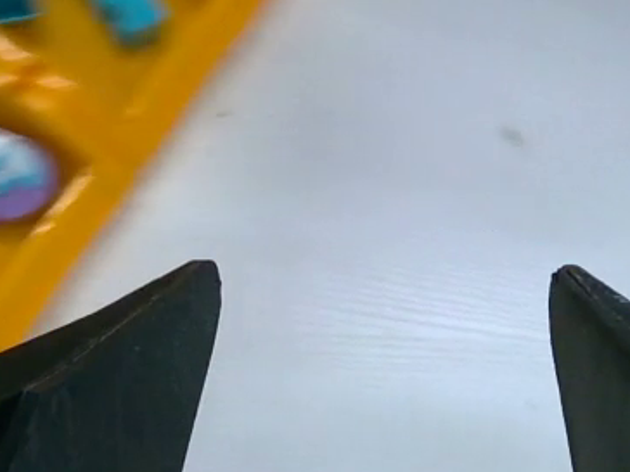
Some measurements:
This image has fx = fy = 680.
| far object the spot at pixel <549, 108> vs the spot at pixel <269, 232> | spot at pixel <549, 108> |
| camera-to-spot at pixel <293, 227> distance (inches) | 15.7 |
| depth reading for the spot at pixel <348, 177> (inches) | 16.2 |
| the spot at pixel <284, 165> depth value (inches) | 15.8 |
| distance camera to the spot at pixel <386, 182> (inches) | 16.4 |
| true distance the spot at pixel <269, 232> to the spot at pixel <400, 199> (inches) | 3.3 |
